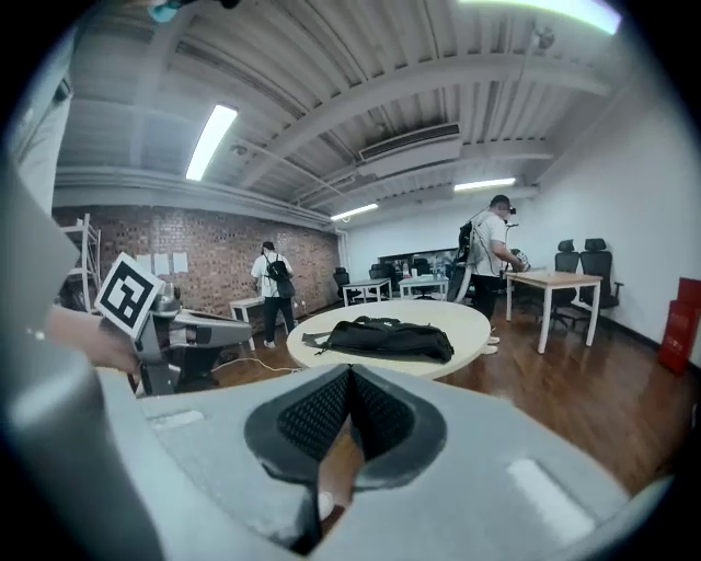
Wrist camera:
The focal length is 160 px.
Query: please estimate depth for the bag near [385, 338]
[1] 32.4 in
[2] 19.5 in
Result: 2
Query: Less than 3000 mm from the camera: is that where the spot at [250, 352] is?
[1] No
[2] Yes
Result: 2
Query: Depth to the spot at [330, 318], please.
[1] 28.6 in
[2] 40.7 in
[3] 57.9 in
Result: 2
